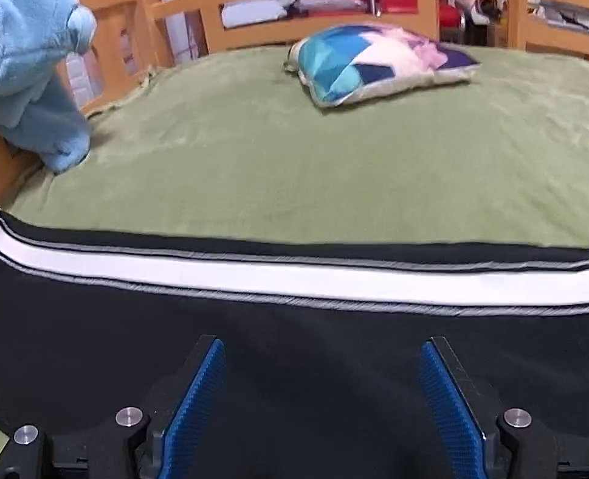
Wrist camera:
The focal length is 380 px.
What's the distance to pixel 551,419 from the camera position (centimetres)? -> Roughly 16.5 centimetres from the viewpoint.
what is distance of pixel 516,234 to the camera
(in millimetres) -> 327 millimetres from the camera.
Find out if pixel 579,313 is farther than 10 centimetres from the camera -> yes
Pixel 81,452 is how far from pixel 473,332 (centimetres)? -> About 24.0 centimetres.
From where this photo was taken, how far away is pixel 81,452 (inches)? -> 2.6 inches or so.
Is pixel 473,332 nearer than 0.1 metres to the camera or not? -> no
